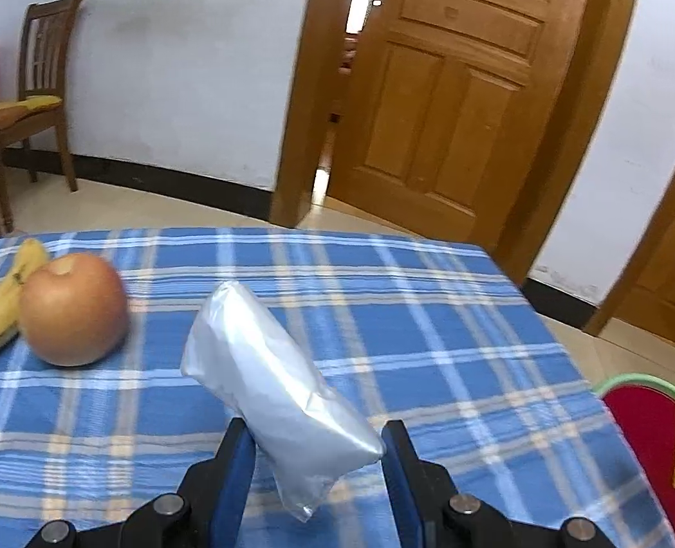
In the real scene, the bin at (649, 437) and the apple at (74, 312) are separated by 595 mm, point to point.
Of the blue plaid tablecloth at (443, 341) and the bin at (649, 437), the shallower in depth is the blue plaid tablecloth.
Between point (311, 478) and the apple at (74, 312), the object deeper in the scene is the apple at (74, 312).
Comparing how far point (638, 157) and point (349, 103) are from the camera, the farther is point (349, 103).
Taking depth into account, the silver foil wrapper at (273, 392) and the blue plaid tablecloth at (443, 341) are 222 mm apart.
